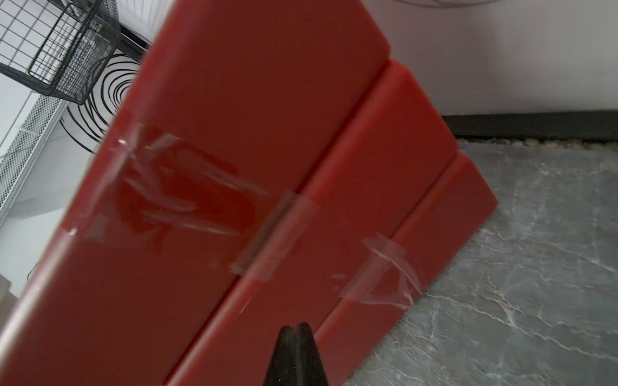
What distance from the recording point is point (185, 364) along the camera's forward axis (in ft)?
0.449

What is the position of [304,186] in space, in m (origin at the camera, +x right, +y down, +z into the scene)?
(-0.003, -0.003, 0.122)

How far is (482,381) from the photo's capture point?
16.9 centimetres

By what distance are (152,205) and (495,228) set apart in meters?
0.221

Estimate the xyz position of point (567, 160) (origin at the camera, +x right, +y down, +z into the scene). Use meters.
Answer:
(0.174, -0.021, 0.184)

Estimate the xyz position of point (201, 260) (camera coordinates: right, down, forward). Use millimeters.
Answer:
(-49, 29, 115)

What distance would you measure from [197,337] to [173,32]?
13.3cm

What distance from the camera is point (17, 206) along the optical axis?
0.562 metres

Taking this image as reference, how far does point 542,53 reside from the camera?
194 millimetres

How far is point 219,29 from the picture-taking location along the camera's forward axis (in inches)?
3.12

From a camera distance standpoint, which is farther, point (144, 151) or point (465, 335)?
point (465, 335)

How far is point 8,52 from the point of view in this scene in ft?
1.627

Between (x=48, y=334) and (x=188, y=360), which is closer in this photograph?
(x=48, y=334)

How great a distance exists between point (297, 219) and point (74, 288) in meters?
0.092

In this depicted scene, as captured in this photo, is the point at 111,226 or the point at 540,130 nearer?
the point at 111,226

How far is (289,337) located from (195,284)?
0.059 m

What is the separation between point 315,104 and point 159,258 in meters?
0.088

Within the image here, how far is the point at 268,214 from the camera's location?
0.120 metres

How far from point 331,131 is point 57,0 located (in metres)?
0.769

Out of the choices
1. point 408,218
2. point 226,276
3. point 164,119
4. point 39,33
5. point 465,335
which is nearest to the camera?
point 164,119

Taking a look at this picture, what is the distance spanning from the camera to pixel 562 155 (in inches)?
7.33

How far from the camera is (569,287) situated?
6.26 inches

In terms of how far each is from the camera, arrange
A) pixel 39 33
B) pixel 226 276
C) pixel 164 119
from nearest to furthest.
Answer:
pixel 164 119 → pixel 226 276 → pixel 39 33
